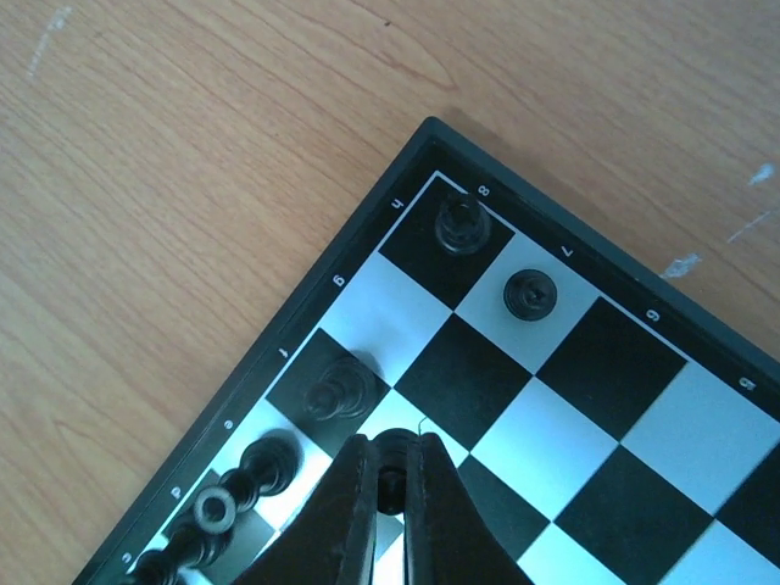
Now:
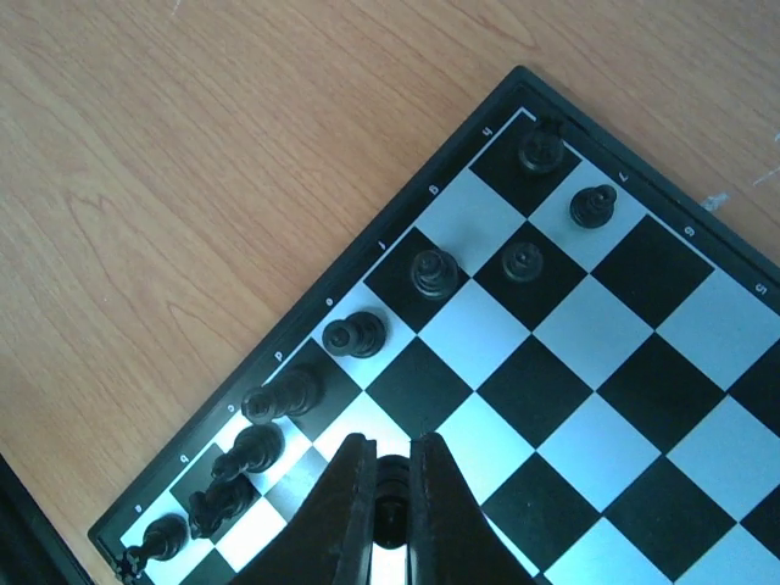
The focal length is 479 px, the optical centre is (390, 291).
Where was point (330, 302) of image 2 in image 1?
[230, 425]
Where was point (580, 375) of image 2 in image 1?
[532, 503]
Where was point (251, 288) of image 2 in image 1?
[148, 400]
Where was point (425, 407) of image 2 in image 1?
hidden
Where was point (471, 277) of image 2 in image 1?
[391, 387]
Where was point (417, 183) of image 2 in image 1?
[319, 273]
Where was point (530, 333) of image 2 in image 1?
[468, 453]
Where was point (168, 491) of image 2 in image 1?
out of view
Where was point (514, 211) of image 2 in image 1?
[438, 302]
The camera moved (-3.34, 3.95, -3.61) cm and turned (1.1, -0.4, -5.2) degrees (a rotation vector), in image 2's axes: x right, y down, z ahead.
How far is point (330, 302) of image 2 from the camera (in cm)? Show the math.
In image 1: (230, 425)
Lens distortion: small
Corrected for the turn = (230, 425) rotated by (-1.1, 0.4, 5.2) degrees = (221, 420)
Parallax in y = 420 - 302 = 118 px
Pixels from centre = 420 - 291 = 129 px
Depth = (focal length * move down - pixels from centre * move ahead) / parallax = (479 * 3.95 - 129 * (-3.61)) / 118 = (1892.05 - (-465.69)) / 118 = 2357.74 / 118 = 20.0 cm
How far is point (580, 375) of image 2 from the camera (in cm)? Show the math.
In image 1: (532, 503)
Lens distortion: small
Corrected for the turn = (532, 503) rotated by (-1.1, 0.4, 5.2) degrees = (516, 527)
Parallax in y = 527 - 375 = 152 px
Pixels from centre = 527 - 291 = 236 px
Depth = (focal length * move down - pixels from centre * move ahead) / parallax = (479 * 3.95 - 236 * (-3.61)) / 152 = (1892.05 - (-851.96)) / 152 = 2744.01 / 152 = 18.1 cm
